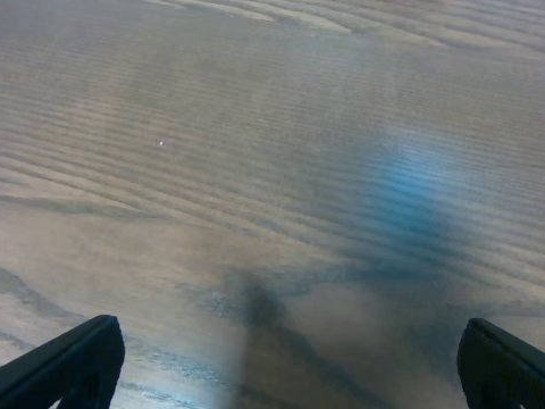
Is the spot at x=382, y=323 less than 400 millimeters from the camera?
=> yes
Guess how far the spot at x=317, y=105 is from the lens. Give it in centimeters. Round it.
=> 25 centimeters
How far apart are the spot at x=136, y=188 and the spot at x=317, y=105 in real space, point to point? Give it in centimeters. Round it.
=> 13 centimeters
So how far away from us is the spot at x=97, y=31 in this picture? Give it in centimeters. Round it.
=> 30 centimeters
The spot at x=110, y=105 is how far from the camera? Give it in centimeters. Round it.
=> 26 centimeters
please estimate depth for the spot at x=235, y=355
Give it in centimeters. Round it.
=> 18 centimeters
